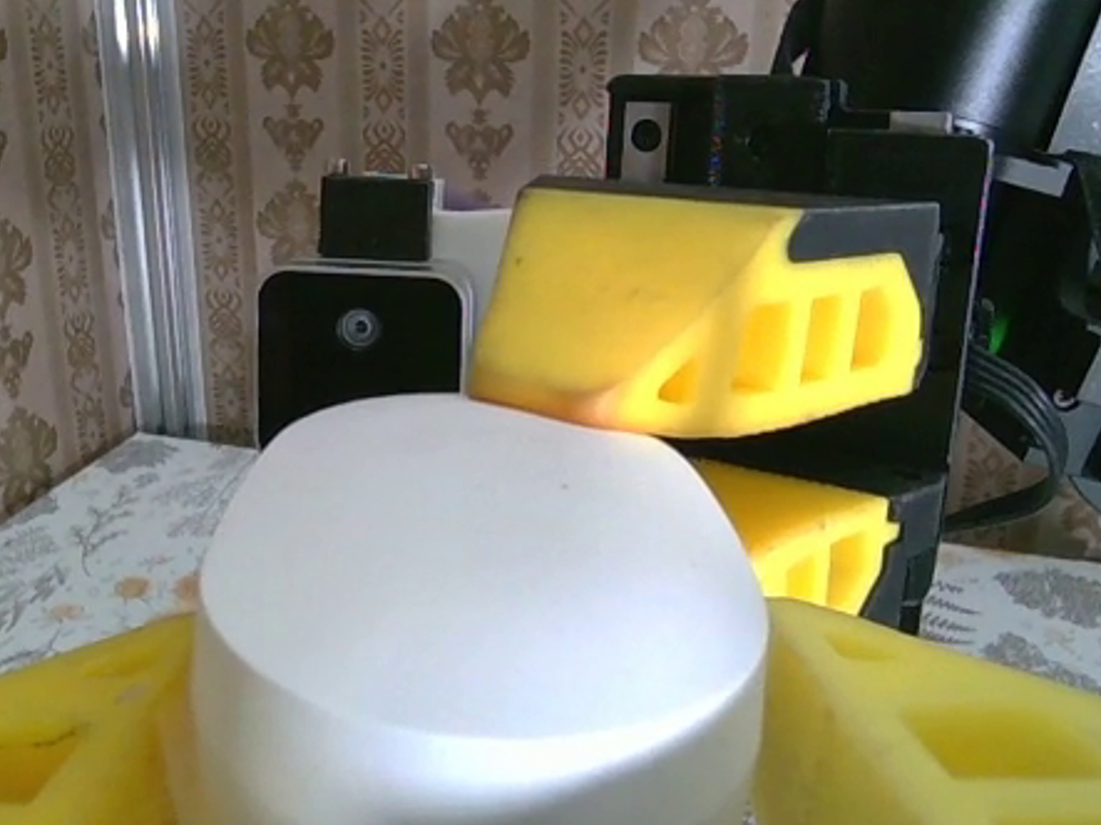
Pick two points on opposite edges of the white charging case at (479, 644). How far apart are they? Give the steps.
Real size ≈ 4.0 cm
Edges: (197, 644), (766, 644)
Apparent size = 766 − 197 = 569 px
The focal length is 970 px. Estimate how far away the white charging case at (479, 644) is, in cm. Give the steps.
Depth = focal length × real size / apparent size = 970 × 4.0 / 569 = 6.8 cm
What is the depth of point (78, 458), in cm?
71.3
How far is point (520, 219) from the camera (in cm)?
11.7
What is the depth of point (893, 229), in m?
0.121
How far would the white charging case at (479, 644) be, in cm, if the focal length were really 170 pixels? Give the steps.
Depth = focal length × real size / apparent size = 170 × 4.0 / 569 = 1.2 cm
